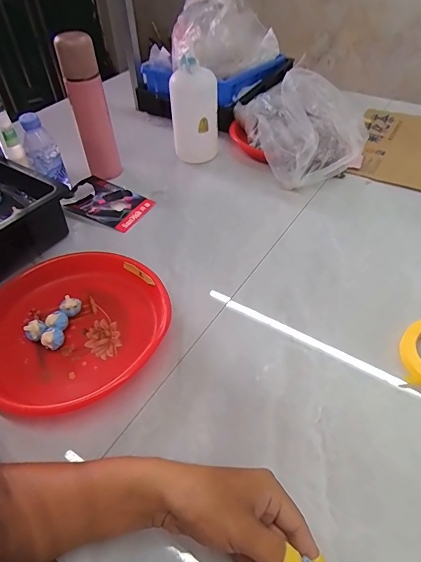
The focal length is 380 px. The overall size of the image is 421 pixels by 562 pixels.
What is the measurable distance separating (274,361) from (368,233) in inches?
12.05

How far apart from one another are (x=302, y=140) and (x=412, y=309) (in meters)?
0.362

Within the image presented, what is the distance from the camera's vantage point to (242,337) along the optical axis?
50.8 centimetres

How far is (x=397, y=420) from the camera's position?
425mm

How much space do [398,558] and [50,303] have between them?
50.9 cm

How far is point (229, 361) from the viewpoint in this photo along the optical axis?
0.487 m

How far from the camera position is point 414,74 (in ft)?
5.885

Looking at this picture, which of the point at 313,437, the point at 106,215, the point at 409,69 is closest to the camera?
the point at 313,437

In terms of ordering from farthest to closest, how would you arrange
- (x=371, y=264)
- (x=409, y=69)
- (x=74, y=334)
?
(x=409, y=69)
(x=371, y=264)
(x=74, y=334)

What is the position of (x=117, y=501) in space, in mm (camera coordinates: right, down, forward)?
(-79, 186, 320)

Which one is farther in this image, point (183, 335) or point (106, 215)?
point (106, 215)

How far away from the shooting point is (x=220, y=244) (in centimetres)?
62.9

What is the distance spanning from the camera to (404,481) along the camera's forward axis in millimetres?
384

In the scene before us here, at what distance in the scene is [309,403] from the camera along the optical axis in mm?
445

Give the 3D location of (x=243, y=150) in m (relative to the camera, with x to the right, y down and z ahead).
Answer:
(0.073, -0.285, 0.827)

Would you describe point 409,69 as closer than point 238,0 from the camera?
No

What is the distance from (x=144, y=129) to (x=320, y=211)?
1.723 ft

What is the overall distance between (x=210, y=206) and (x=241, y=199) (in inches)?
2.48

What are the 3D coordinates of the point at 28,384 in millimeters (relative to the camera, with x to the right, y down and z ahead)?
(-218, 124, 454)

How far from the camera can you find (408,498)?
0.373 meters

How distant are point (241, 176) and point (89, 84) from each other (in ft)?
1.030

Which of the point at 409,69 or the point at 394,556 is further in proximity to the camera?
the point at 409,69

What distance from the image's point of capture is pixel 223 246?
2.059 feet
